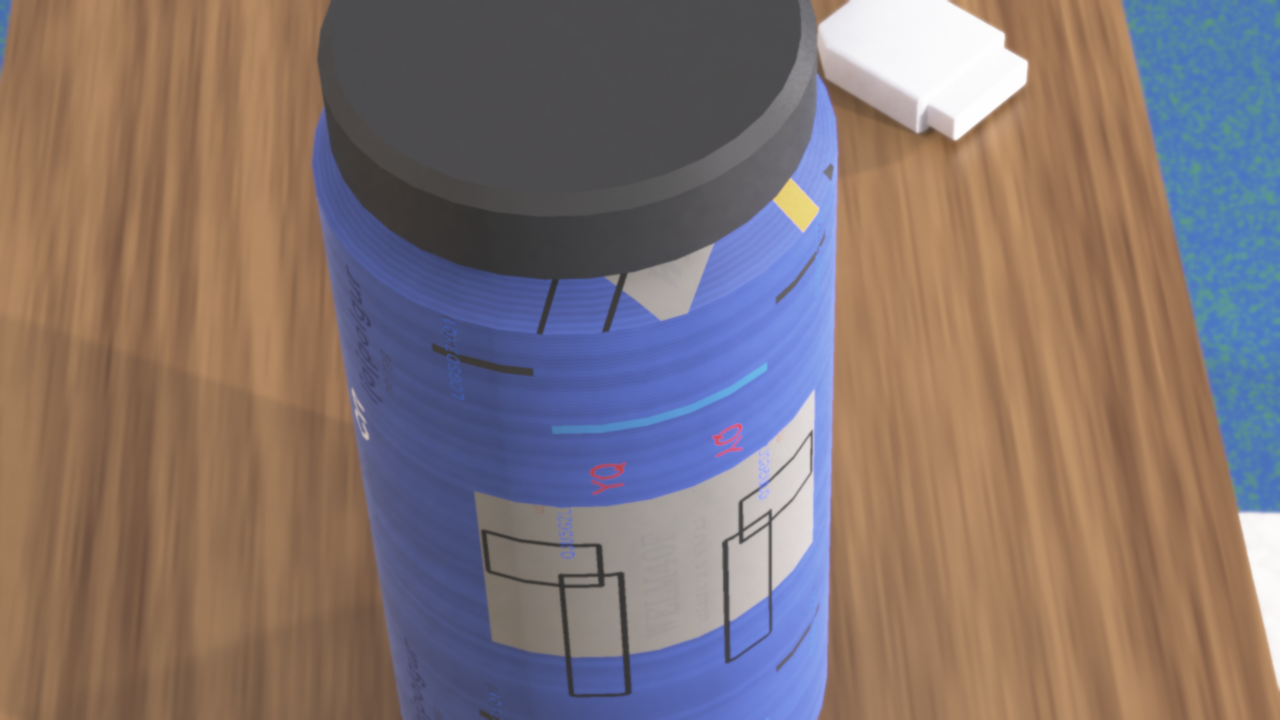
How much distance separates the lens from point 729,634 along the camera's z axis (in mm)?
423

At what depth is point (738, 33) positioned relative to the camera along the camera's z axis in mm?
373

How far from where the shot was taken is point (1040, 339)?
1.735ft

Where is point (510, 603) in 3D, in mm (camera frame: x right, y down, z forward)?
(-18, 34, 412)

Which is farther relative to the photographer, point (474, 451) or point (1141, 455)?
point (1141, 455)

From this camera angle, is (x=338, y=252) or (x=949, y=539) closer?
(x=338, y=252)

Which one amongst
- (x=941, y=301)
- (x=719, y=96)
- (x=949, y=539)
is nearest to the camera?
(x=719, y=96)

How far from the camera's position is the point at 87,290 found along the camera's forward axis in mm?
545

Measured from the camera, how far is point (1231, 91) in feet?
6.701

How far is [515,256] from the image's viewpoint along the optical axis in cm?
36.2

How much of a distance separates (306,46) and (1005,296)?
15.0cm

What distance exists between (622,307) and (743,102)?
2.9cm

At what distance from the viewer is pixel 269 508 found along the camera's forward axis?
509 millimetres

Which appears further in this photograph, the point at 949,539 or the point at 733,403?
the point at 949,539

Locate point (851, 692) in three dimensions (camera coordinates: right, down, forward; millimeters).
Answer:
(34, 53, 479)

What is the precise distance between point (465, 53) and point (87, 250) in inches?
7.75

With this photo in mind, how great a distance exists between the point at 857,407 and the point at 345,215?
0.161 metres

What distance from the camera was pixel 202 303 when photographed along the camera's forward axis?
0.542 metres

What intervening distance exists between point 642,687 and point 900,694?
0.069m

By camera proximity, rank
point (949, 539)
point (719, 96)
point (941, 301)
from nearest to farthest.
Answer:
point (719, 96) → point (949, 539) → point (941, 301)

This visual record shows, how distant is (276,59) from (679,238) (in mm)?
238

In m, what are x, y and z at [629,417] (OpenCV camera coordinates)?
(-0.001, 0.007, 0.380)

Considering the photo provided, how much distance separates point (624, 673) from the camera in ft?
1.381
